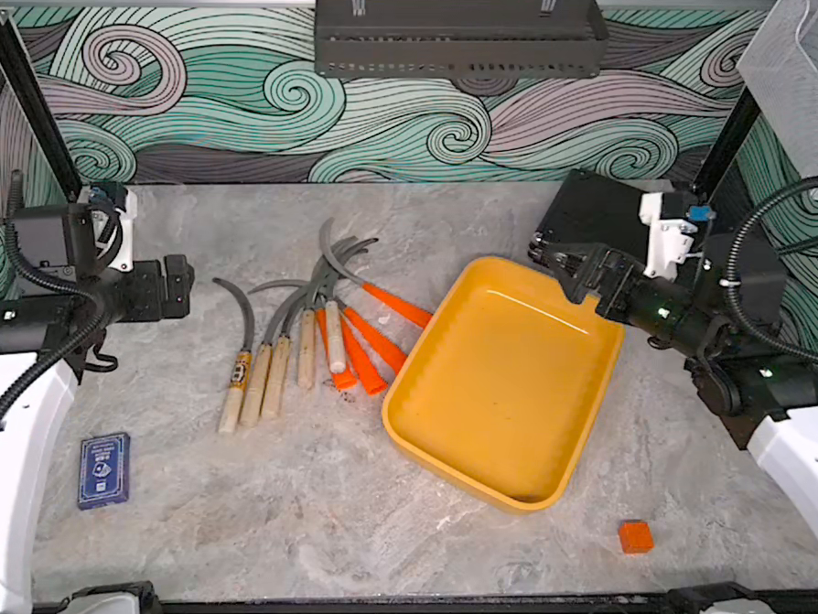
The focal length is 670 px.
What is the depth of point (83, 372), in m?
0.540
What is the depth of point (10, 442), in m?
0.454
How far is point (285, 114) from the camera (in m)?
1.169
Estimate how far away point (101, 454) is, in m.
0.889
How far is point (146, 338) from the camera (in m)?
1.029
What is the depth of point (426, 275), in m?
1.108
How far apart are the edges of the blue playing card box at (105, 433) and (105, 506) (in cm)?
9.5
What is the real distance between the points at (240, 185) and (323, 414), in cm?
50.4
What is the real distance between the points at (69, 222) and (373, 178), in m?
0.751
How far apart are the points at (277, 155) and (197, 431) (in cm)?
51.7
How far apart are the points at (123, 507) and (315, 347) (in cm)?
33.4
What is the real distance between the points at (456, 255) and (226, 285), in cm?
38.9
